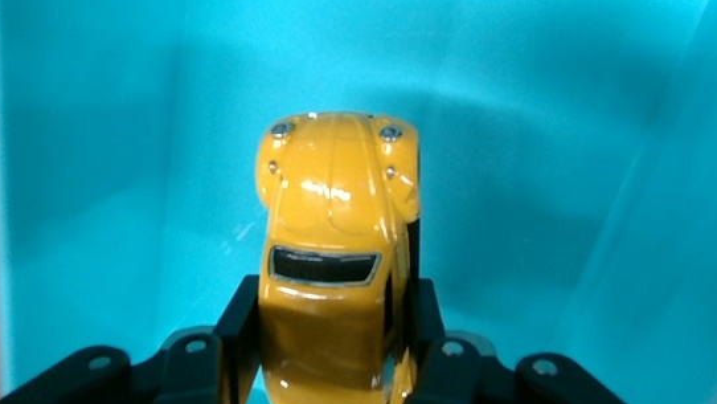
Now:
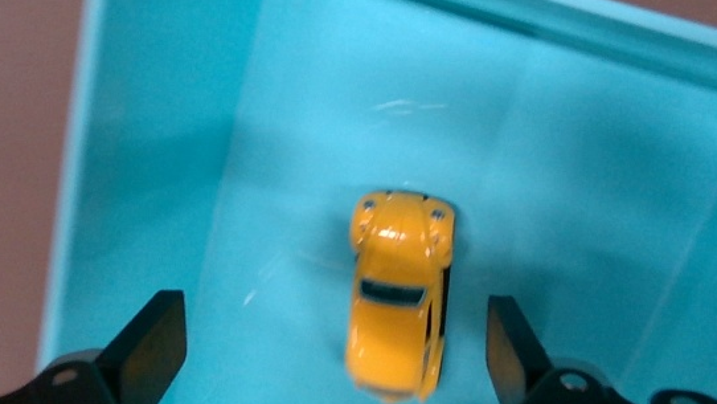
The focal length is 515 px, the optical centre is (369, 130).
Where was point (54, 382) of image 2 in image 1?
on the gripper
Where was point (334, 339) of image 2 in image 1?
hidden
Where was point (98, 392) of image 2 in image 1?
on the gripper
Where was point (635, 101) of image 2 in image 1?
out of view
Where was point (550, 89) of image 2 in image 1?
out of view
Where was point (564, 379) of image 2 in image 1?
on the gripper
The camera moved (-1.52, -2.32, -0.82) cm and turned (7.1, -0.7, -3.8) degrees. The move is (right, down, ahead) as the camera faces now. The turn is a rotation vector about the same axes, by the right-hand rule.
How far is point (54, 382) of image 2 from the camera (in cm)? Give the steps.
Match in image 1: it moves with the camera, so can't triangulate
Depth by eye ≈ 10.2 cm
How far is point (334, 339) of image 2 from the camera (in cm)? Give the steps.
Match in image 1: hidden, so can't triangulate
Depth by eye ≈ 27.8 cm
